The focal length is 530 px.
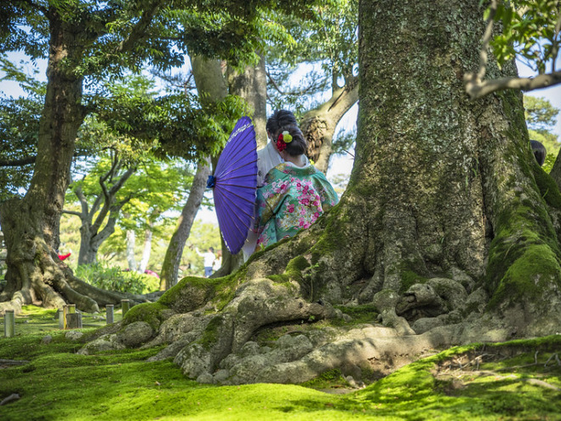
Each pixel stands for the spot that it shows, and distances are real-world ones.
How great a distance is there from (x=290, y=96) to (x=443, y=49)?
606 inches

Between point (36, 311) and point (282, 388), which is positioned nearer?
point (282, 388)

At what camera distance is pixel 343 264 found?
4.30 m

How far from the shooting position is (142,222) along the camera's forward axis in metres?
26.3

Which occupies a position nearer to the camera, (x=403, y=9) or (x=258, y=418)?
(x=258, y=418)

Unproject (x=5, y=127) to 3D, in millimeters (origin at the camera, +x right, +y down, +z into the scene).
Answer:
(-6708, -2024, 12847)

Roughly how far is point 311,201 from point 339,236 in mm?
1571

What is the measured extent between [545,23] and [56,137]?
33.9ft

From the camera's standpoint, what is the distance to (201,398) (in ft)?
8.27

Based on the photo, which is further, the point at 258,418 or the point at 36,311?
the point at 36,311

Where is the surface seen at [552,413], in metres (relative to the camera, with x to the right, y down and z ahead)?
(0.96, 0.72, 1.89)

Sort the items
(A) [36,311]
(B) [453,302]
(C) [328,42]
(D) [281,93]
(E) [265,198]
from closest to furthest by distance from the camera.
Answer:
(B) [453,302]
(E) [265,198]
(A) [36,311]
(C) [328,42]
(D) [281,93]

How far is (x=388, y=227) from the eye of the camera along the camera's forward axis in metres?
4.31

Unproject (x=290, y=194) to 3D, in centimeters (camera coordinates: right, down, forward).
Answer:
(11, -17, 579)

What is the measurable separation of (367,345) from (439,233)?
1443 millimetres

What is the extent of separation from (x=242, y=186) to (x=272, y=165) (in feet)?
2.07

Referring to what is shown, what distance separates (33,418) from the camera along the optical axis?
95.4 inches

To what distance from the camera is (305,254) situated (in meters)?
4.38

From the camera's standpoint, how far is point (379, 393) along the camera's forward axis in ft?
8.30

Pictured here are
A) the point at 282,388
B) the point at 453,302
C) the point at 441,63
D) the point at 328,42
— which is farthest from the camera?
the point at 328,42

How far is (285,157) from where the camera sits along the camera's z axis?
6.10m

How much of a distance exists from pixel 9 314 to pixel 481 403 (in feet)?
17.2

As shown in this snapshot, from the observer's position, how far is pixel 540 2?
6.84 ft
